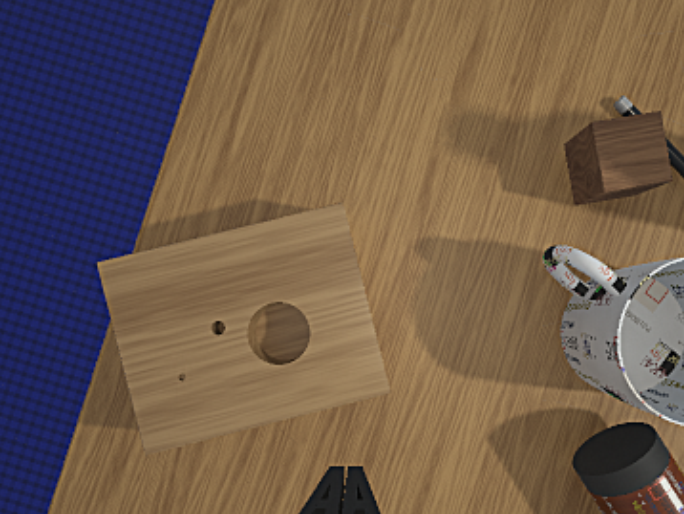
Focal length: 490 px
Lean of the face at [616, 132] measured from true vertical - 90°
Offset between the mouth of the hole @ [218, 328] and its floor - 1.4 cm
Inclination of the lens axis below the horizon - 84°
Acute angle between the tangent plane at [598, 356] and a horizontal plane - 89°
